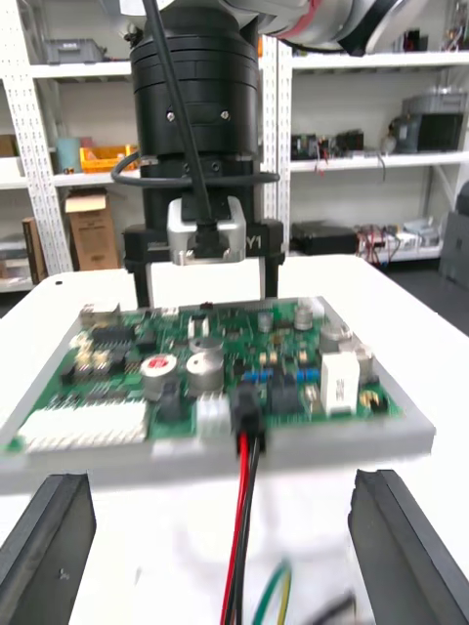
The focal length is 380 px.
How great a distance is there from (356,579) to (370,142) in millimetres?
3327

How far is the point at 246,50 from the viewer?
260mm

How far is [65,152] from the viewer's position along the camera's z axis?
2.474 m

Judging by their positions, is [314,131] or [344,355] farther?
[314,131]

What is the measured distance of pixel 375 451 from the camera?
17.0 centimetres

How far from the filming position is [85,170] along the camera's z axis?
7.948 ft

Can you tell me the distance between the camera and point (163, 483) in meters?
0.173

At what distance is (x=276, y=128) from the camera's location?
7.965 ft

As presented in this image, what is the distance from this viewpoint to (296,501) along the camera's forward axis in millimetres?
244

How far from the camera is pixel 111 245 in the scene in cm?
262.8

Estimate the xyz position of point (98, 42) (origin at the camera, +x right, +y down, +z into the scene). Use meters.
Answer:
(-0.898, -1.817, 2.558)

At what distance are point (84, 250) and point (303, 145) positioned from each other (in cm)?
163.7

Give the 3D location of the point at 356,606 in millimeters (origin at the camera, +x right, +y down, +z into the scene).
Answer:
(74, 176, 225)

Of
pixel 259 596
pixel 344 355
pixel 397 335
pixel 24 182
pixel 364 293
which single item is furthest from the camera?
pixel 24 182

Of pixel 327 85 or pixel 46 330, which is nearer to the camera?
pixel 46 330

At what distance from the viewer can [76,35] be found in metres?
2.533

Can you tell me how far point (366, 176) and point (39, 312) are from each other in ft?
9.415

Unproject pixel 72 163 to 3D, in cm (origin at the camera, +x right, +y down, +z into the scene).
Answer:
(-103.9, -97.0, 249.9)

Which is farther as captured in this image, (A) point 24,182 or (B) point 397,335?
(A) point 24,182

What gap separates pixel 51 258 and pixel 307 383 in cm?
268.3

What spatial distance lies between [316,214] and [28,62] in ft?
6.997

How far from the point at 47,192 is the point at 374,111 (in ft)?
8.040

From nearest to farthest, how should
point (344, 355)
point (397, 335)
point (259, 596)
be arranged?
1. point (344, 355)
2. point (259, 596)
3. point (397, 335)
